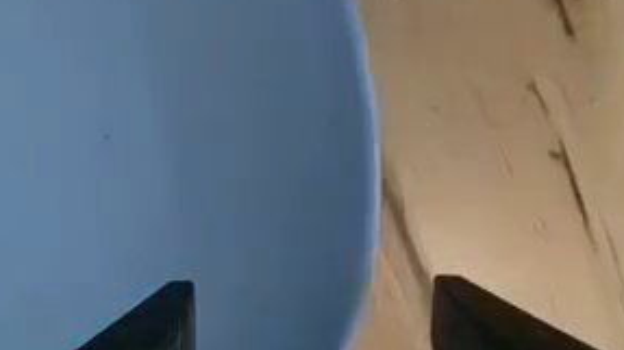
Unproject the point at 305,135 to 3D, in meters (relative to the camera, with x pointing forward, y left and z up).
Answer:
(0.143, 0.002, 0.008)

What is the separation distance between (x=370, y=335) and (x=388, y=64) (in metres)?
0.059

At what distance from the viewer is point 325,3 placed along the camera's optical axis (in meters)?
0.133

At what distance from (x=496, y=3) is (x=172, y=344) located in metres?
0.088

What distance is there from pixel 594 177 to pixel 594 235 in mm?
12

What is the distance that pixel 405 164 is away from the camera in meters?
0.143

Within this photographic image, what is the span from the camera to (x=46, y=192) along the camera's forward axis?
15.9 cm

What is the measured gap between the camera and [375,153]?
0.450 feet

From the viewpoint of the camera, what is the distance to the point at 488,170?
0.141 m

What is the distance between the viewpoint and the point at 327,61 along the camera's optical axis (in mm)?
137

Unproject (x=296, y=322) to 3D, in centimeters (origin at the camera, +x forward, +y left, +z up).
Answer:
(15.0, 0.3, -3.2)

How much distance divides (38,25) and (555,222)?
0.115 m

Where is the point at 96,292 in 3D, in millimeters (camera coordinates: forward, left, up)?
(163, 51, -28)

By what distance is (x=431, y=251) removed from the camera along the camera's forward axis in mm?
148

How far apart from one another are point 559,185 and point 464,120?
2.2 cm

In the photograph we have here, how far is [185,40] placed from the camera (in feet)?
0.472

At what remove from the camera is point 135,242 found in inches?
6.24

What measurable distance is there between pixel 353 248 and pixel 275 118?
0.031m
